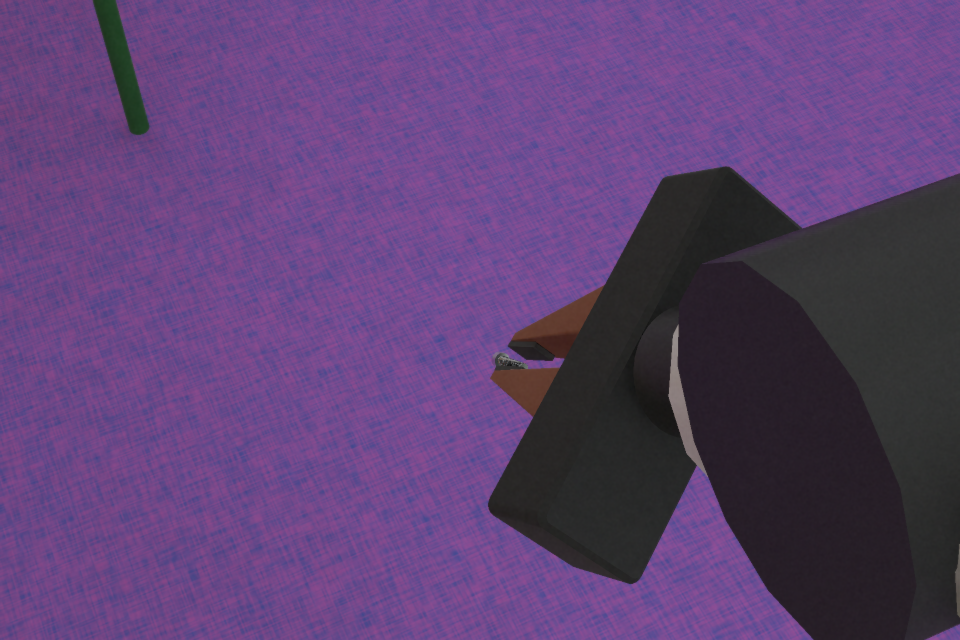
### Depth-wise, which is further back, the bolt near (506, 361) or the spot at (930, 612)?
The bolt near (506, 361)

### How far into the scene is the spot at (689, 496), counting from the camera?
5.1 feet

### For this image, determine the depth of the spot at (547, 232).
5.9 feet

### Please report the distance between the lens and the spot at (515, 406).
5.3 feet

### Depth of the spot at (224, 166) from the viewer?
6.1 feet

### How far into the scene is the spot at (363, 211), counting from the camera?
5.9 feet

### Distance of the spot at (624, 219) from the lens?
5.9 feet

